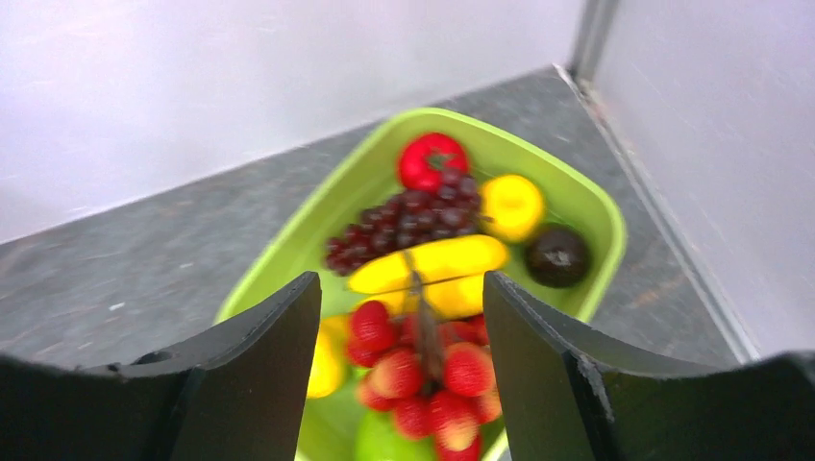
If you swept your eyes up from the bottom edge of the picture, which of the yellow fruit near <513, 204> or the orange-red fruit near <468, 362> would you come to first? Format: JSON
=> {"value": "the orange-red fruit"}
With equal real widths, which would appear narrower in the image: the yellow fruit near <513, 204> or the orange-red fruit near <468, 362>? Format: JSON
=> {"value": "the yellow fruit"}
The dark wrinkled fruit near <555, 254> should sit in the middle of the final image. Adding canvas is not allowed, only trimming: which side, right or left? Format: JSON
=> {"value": "left"}
